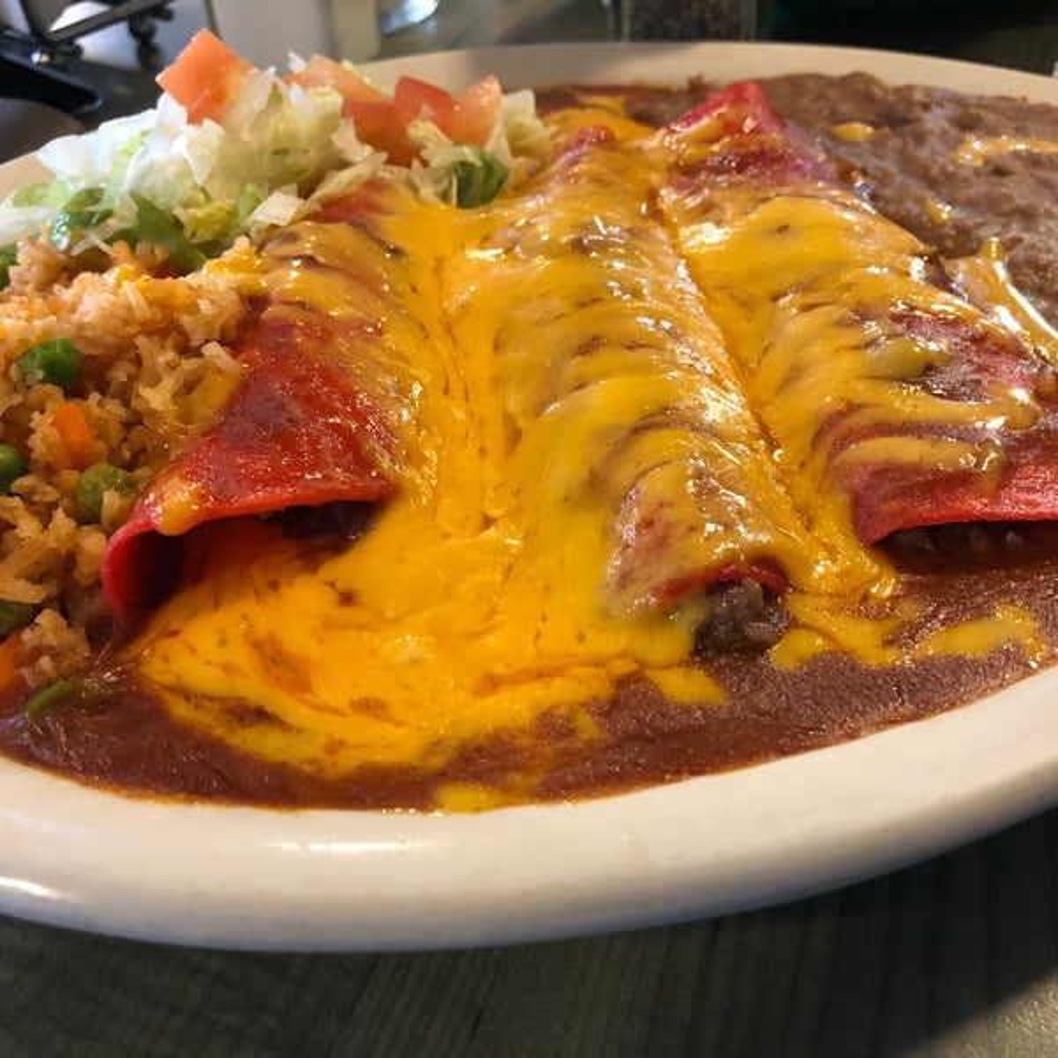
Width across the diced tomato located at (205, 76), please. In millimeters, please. 14
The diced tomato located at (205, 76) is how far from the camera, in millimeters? 282
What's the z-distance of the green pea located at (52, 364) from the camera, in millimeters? 222
